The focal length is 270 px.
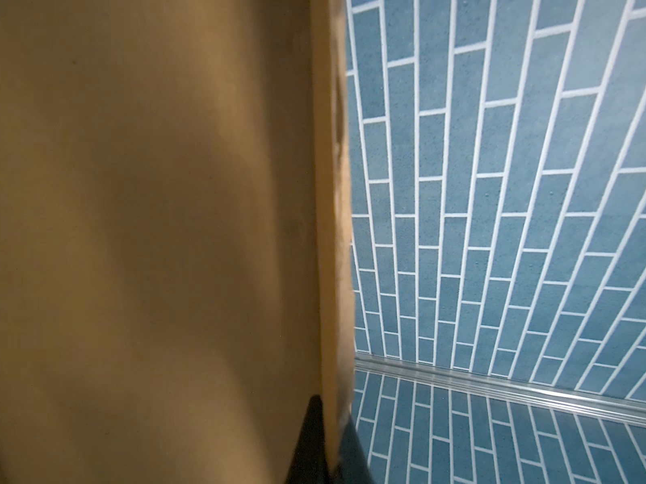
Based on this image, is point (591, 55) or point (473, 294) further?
point (473, 294)

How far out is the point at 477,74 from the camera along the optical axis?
1.158 ft

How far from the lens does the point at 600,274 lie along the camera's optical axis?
43.3cm

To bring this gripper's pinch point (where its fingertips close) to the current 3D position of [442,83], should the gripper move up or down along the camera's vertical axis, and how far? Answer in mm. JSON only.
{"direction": "up", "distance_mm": 251}

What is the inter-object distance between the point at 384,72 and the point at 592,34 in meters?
0.22

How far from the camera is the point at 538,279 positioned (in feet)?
1.55

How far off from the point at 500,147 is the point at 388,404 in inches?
23.02

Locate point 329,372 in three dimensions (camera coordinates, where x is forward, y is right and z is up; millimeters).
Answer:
(74, 2, -34)

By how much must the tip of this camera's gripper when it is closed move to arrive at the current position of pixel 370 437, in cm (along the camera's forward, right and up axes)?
(52.5, 11.0, -37.1)

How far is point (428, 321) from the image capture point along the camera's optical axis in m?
0.61

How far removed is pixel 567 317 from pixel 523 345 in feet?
0.34

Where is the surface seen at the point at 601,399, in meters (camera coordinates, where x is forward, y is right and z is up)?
(0.565, 0.595, -0.313)

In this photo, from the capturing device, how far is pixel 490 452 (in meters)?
0.55

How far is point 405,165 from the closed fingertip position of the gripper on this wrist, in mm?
412

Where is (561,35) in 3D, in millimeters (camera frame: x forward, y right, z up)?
(311, 265, 215)

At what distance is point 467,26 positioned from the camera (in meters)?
0.33

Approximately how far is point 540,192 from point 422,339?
39.2cm

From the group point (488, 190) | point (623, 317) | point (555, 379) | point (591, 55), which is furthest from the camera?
point (555, 379)

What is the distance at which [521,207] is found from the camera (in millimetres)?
420

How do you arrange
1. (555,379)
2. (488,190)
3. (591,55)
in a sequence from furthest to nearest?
(555,379) > (488,190) > (591,55)

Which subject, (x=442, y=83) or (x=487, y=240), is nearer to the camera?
(x=442, y=83)

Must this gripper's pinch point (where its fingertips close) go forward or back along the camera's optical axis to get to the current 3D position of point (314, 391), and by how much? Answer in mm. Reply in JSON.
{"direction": "forward", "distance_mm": 19}

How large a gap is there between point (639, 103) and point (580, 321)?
1.150ft

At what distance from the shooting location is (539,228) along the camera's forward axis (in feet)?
1.40

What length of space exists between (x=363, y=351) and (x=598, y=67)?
0.68m

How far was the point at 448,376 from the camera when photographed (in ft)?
2.21
